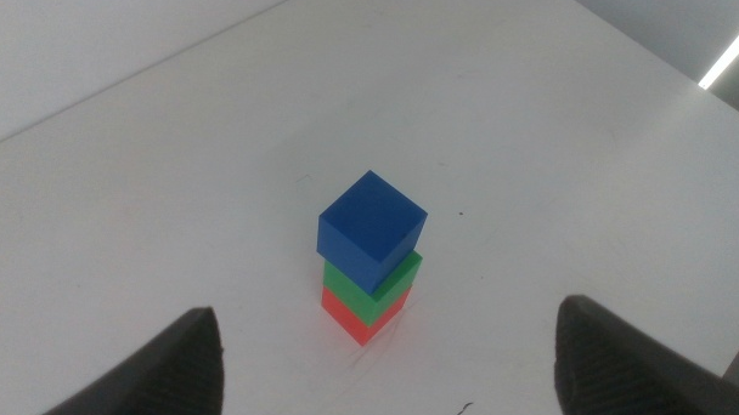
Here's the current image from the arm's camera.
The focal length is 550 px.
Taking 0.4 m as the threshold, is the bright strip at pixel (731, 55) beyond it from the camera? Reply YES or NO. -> YES.
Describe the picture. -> Three colored blocks are stacked on a pale surface, with two dark, blurry gripper fingers at the lower edges.
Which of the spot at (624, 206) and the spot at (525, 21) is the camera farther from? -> spot at (525, 21)
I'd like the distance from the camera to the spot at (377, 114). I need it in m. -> 0.608
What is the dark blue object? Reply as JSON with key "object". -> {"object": "cube"}
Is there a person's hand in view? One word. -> No
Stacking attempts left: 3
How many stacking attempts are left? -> 3 attempts
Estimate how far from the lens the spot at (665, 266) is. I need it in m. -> 0.520
